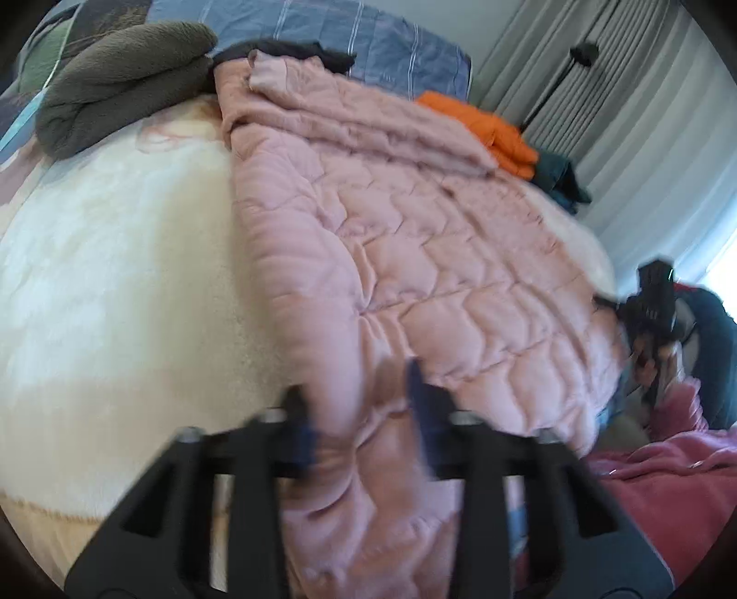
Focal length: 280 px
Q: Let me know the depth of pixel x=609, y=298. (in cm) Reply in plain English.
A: Pixel x=609, y=298 appears at a camera distance of 26.8 cm.
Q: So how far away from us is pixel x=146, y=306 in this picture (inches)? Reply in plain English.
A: Pixel x=146, y=306 appears at a camera distance of 3.9 in.
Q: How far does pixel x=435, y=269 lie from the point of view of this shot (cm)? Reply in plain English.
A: The estimated depth of pixel x=435, y=269 from the camera is 17.8 cm.
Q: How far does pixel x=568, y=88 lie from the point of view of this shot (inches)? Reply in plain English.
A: Pixel x=568, y=88 sits 34.7 in from the camera.
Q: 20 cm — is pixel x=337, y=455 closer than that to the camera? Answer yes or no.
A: Yes
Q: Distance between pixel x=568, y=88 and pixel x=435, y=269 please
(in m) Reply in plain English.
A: The vector from pixel x=568, y=88 to pixel x=435, y=269 has a length of 1.584 m.
